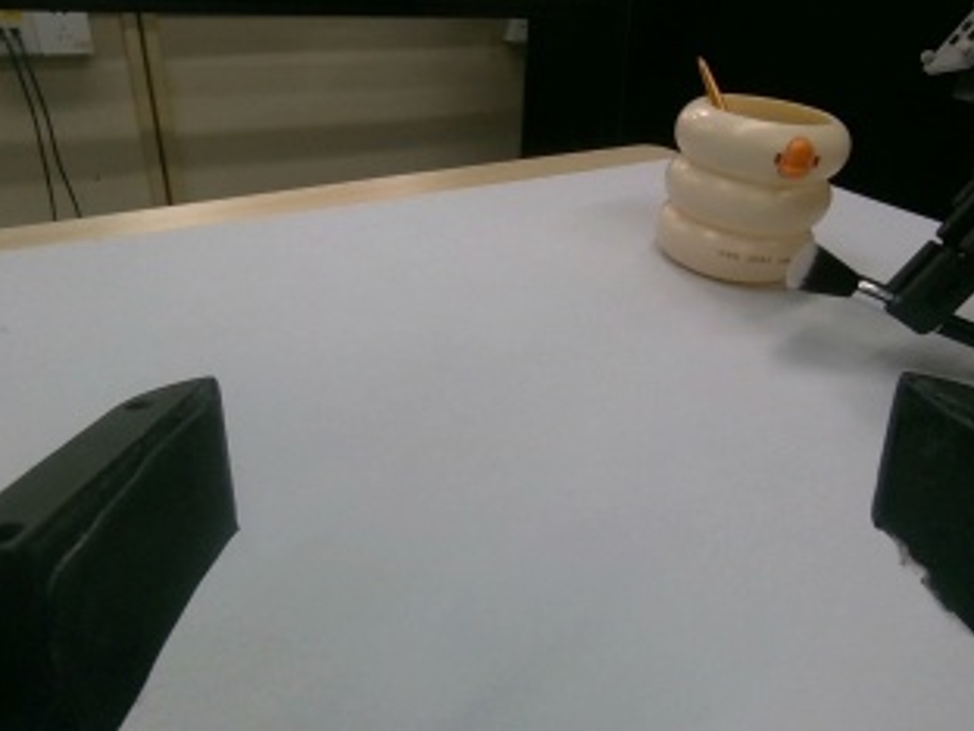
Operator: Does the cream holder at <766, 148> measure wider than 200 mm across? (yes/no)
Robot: No.
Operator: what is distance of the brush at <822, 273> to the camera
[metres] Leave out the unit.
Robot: 0.345
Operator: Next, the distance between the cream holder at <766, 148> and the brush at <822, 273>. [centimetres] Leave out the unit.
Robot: 8.2
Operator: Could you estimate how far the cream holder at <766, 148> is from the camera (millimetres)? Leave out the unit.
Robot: 378
